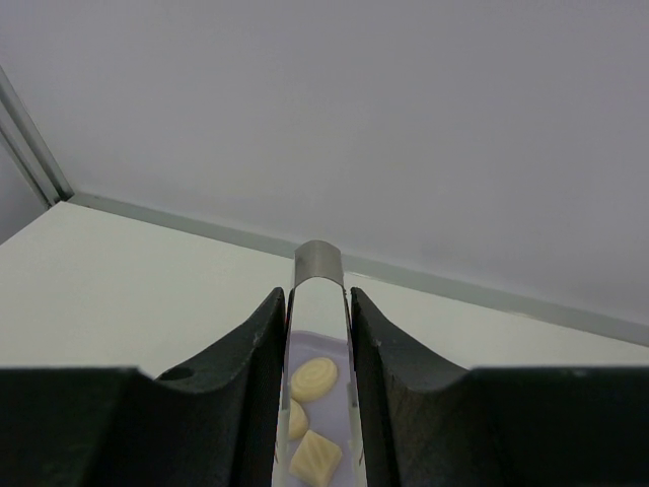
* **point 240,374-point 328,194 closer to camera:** point 240,374
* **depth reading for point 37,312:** 36 centimetres
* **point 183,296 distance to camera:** 37 centimetres
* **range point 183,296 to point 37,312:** 13 centimetres
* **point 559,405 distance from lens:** 3 centimetres
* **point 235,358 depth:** 9 centimetres
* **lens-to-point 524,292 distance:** 37 centimetres
